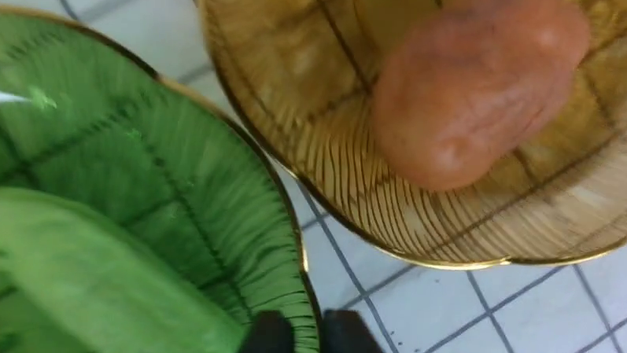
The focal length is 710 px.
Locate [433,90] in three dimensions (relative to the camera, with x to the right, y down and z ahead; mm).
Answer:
(48, -34, 285)

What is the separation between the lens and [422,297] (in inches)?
13.20

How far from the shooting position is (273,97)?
0.300m

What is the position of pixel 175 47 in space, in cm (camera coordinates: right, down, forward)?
(-6.1, -5.7, 31.1)

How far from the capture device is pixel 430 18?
11.89 inches

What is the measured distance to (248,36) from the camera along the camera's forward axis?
0.977 ft

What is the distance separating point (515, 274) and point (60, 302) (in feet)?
0.691

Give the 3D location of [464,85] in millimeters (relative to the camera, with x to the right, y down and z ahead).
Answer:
(59, -36, 282)

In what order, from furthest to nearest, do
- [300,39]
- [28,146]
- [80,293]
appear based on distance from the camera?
1. [300,39]
2. [28,146]
3. [80,293]

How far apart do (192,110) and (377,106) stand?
0.082m

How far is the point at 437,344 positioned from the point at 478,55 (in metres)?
0.138

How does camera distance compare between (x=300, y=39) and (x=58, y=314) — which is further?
(x=300, y=39)

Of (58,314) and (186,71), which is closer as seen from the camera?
(58,314)

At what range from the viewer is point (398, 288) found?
1.091ft

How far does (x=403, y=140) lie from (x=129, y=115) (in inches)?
4.44

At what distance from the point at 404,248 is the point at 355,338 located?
7.62 inches

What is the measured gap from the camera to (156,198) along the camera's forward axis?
30.0 cm

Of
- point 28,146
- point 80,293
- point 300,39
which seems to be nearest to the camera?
point 80,293

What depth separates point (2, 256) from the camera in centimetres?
25.4

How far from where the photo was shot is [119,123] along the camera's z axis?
0.952 ft

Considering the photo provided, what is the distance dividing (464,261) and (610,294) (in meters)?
0.106

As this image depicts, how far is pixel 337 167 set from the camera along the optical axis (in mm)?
311
